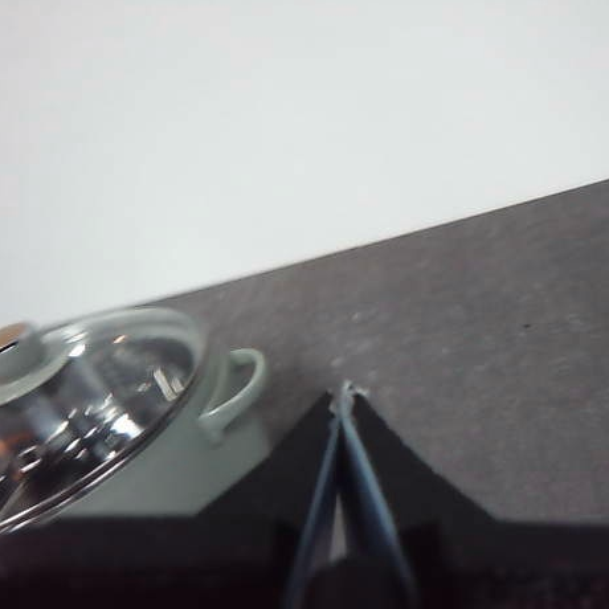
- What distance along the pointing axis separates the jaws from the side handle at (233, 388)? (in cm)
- Approx. 22.6 cm.
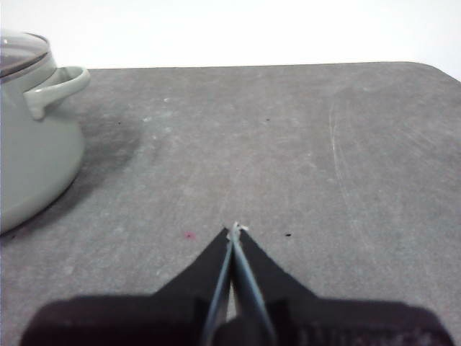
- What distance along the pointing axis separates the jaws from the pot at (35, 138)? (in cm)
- Approx. 15.6 cm.
